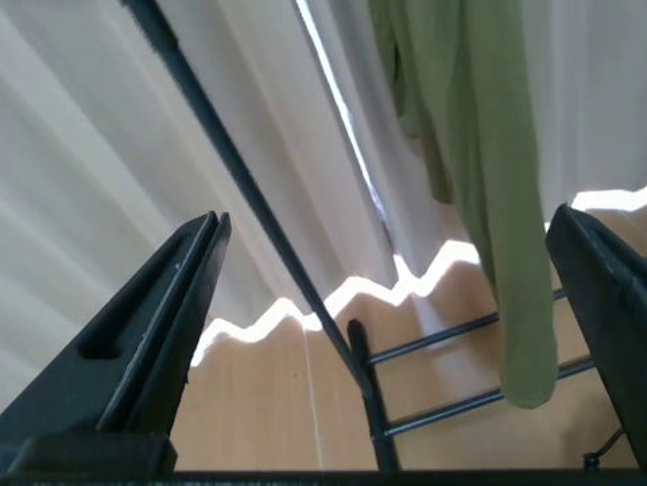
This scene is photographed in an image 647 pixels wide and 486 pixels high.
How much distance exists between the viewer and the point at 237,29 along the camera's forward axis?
2.108 ft

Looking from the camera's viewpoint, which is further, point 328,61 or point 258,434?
point 258,434

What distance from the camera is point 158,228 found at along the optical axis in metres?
0.866

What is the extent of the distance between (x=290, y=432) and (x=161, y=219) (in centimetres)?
51.1

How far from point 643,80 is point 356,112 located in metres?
0.547

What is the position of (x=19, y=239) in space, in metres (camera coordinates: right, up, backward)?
(-0.558, 0.006, -0.838)

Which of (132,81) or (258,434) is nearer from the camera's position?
(132,81)

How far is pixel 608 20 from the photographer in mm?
693

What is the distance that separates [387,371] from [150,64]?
28.57 inches

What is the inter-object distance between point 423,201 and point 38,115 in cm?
69.8

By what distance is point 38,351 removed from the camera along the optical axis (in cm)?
103.4

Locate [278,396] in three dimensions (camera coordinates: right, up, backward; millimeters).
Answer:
(-101, -348, -999)

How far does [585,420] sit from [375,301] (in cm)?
50.5

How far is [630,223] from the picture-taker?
97.1 centimetres

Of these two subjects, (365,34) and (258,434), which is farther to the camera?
(258,434)

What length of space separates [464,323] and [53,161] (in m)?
0.847

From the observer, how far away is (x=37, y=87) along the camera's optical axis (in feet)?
2.208

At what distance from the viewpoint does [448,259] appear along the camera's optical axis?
3.475 feet

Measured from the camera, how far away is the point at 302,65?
69.0 centimetres

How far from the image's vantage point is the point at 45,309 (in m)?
0.955

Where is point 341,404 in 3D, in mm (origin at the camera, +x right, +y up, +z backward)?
(40, -343, -926)
